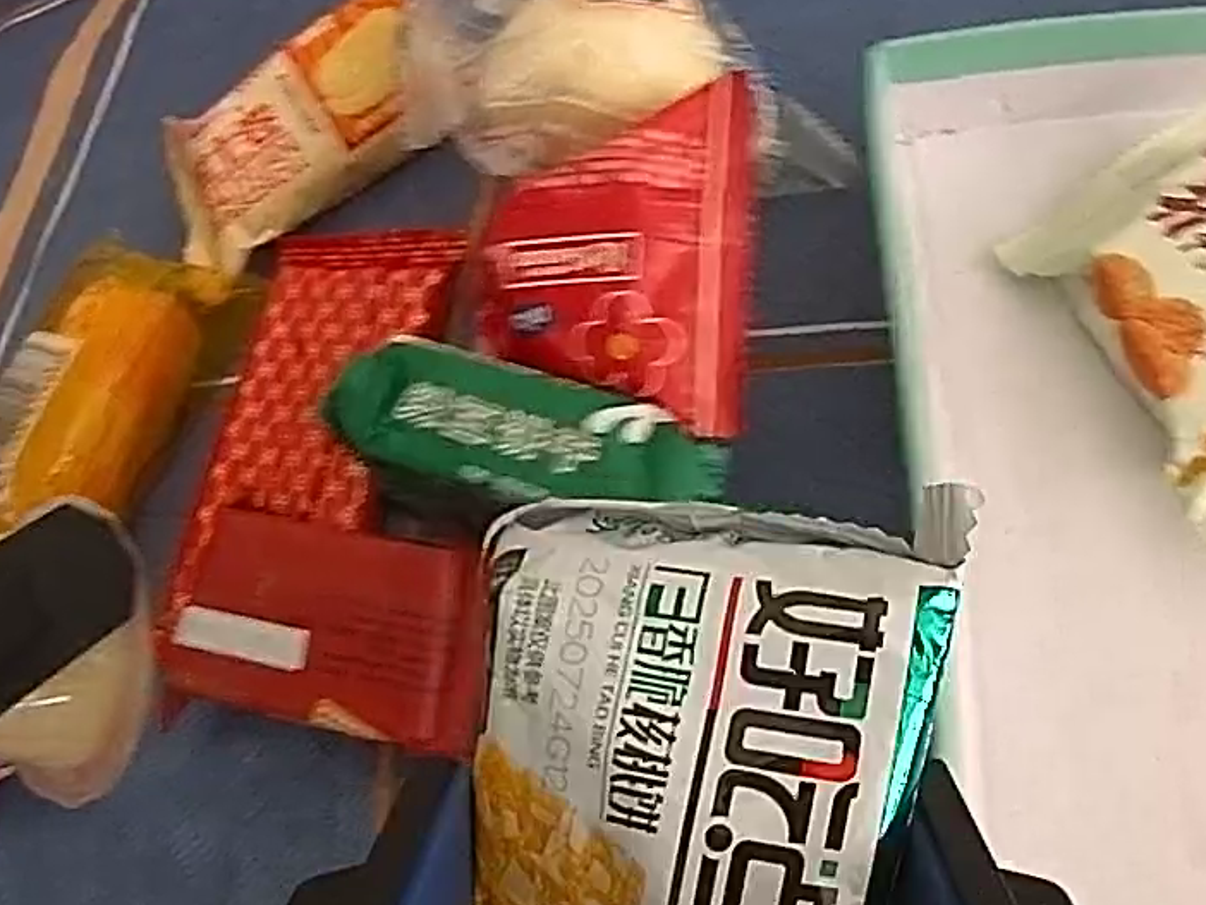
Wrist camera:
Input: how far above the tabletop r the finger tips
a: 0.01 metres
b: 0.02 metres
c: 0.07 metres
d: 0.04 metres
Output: c
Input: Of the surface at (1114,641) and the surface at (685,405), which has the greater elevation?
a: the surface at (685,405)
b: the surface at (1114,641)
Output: a
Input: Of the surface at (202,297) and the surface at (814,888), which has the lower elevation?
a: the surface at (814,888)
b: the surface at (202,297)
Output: b
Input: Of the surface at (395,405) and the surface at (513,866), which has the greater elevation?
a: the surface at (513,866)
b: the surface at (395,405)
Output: a
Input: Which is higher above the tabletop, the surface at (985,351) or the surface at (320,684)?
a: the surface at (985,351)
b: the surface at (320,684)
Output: b
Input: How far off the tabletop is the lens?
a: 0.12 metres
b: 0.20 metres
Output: b
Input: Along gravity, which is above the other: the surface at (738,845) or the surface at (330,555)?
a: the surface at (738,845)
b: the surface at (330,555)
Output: a
